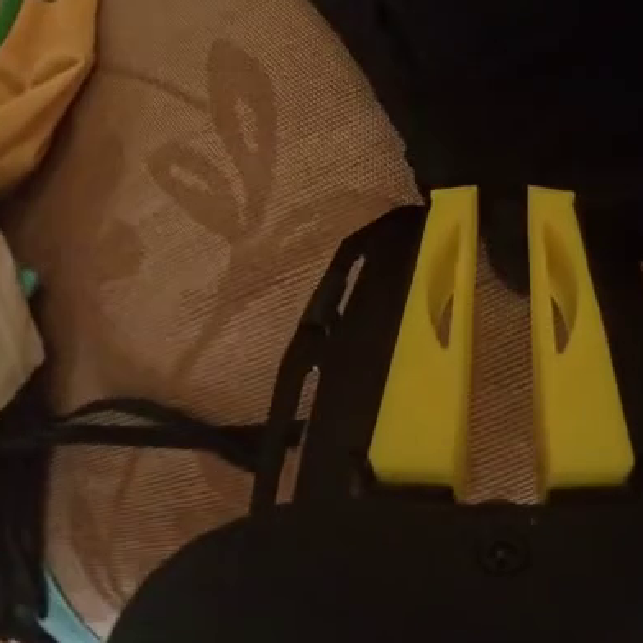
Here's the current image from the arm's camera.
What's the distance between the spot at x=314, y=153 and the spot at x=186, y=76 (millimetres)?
124 mm
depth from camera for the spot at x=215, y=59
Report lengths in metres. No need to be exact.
0.31 m
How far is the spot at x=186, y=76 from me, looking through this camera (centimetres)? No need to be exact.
32 cm
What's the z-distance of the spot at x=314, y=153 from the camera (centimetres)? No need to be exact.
29 cm
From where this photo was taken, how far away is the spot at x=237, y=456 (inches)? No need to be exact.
13 in
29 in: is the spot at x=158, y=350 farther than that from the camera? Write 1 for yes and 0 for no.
0
